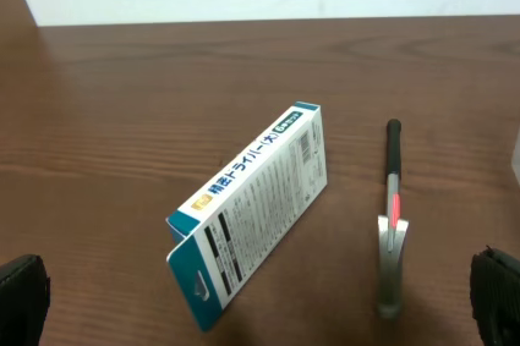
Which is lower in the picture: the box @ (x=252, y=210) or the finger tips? The finger tips.
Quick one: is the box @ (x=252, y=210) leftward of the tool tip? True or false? True.
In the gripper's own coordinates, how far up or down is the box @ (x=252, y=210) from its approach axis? Down by 3.2 inches.
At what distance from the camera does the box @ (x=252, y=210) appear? About 9.7 inches.
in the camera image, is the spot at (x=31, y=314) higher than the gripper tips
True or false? False.
